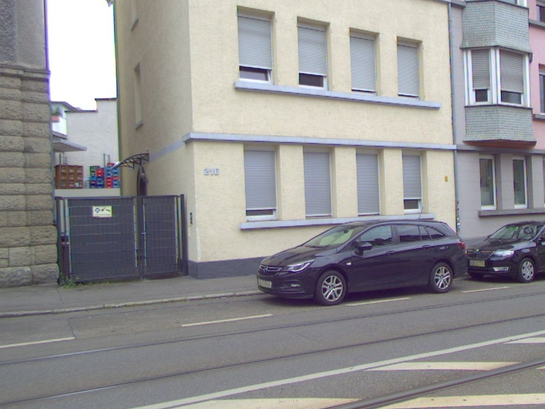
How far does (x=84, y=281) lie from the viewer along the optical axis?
37.7ft

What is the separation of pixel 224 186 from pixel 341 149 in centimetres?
362

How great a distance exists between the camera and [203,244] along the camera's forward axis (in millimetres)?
11871

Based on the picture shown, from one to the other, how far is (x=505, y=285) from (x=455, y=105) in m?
7.42

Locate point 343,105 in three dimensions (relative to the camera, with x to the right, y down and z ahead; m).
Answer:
(1.98, -2.66, 13.75)

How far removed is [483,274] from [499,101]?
6.31m

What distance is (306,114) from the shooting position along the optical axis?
13.2 m

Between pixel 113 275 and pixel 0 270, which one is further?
pixel 113 275

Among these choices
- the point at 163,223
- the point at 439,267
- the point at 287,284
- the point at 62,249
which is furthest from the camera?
the point at 163,223

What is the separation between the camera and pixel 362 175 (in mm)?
14279

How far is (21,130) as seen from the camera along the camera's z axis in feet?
35.2

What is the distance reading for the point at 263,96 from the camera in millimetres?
12674

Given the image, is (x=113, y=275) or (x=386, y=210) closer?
(x=113, y=275)

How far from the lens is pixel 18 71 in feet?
35.1

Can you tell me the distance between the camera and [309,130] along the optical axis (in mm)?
13286

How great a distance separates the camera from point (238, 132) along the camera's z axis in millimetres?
12286

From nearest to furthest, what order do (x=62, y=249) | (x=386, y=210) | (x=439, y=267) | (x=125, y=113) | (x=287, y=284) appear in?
(x=287, y=284), (x=439, y=267), (x=62, y=249), (x=386, y=210), (x=125, y=113)

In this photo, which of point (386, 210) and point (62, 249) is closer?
point (62, 249)

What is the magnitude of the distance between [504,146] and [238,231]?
10191mm

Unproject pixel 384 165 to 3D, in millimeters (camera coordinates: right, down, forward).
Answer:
(3292, -1100, 14352)

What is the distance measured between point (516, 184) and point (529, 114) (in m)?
2.49

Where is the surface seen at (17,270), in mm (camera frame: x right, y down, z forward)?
(-5122, 1279, 10517)

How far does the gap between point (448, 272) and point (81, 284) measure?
7849 millimetres
